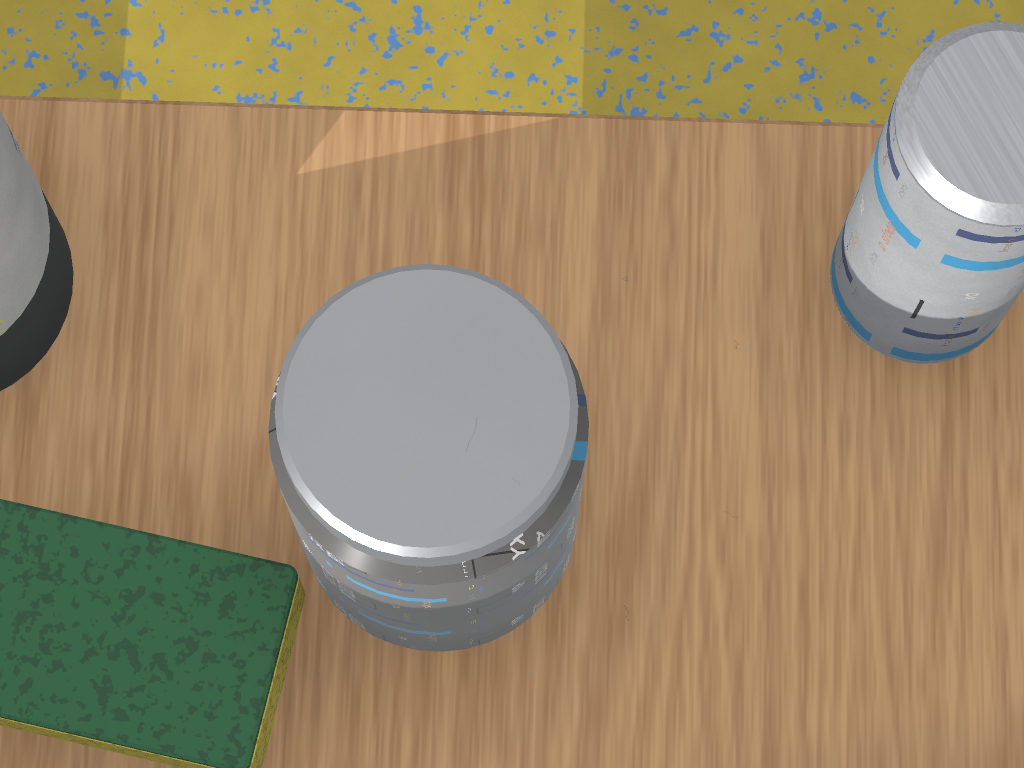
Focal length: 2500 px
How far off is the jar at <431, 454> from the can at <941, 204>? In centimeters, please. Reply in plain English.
approx 13.8 centimetres
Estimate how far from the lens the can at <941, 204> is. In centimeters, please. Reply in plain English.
It's roughly 60.6 centimetres from the lens.
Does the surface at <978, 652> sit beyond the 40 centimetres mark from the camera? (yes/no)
Yes
